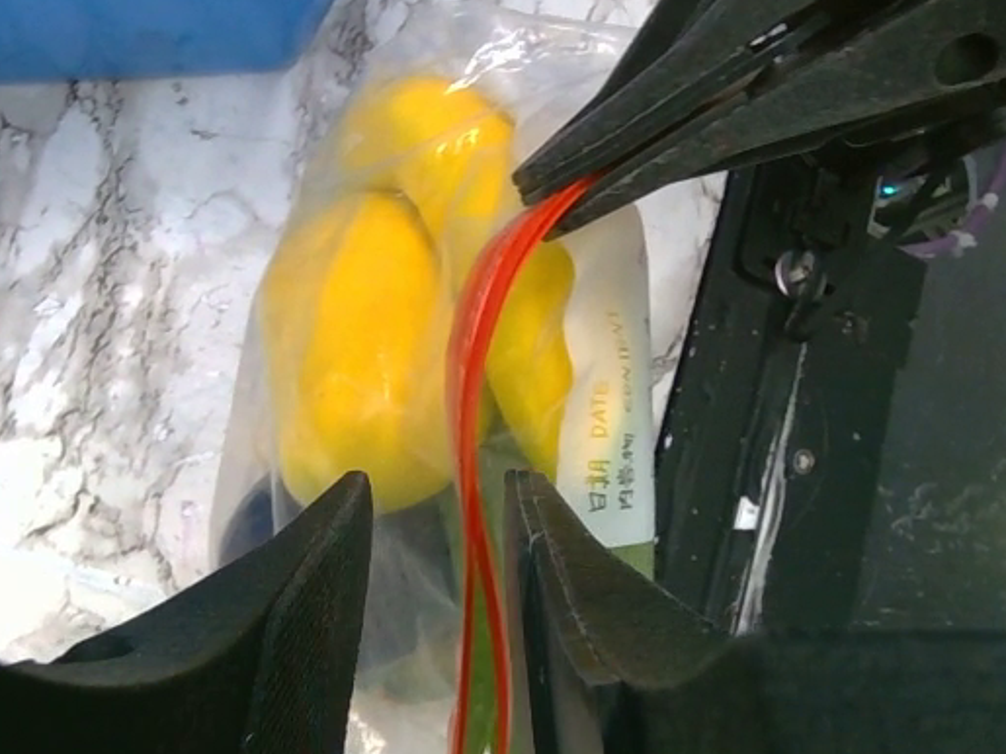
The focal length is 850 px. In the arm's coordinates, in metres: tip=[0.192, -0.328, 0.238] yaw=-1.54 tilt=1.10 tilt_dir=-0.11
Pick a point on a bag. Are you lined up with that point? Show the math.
Bag: at (485, 75)
Where the gripper would land if it went straight down: (314, 530)
Gap right in the image ≈ 0.020 m
Gap up in the image ≈ 0.107 m
Image right, in the arm's axes = (cos(yaw), sin(yaw)) = (cos(-1.54), sin(-1.54)) = (0.031, -1.000)
Image up, in the arm's axes = (-sin(yaw), cos(yaw)) = (1.000, 0.031)
Move = gap right × image right + gap up × image up = 0.020 × (0.031, -1.000) + 0.107 × (1.000, 0.031) = (0.108, -0.017) m
Goal = tip + move = (0.192, -0.328) + (0.108, -0.017) = (0.300, -0.345) m
Distance to move = √(0.108² + (-0.017)²) = 0.109 m
Lined up (within 0.02 m)? 0.109 ≥ 0.02, so no
